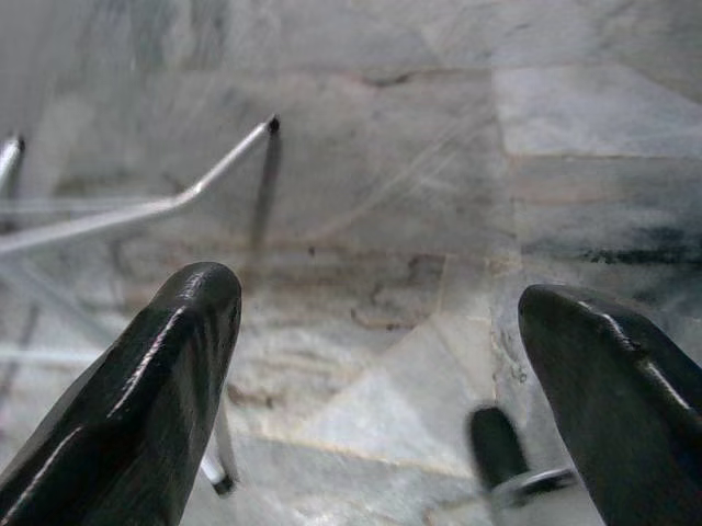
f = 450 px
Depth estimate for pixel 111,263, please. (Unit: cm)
It's roughly 80.4cm from the lens.
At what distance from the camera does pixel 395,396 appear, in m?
That's 0.653m.
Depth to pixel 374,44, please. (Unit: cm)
Somewhere near 76.3cm.
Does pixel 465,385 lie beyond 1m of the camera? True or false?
false
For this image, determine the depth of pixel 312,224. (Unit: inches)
It's 28.5in away.
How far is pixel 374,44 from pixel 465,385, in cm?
Around 58.7cm.
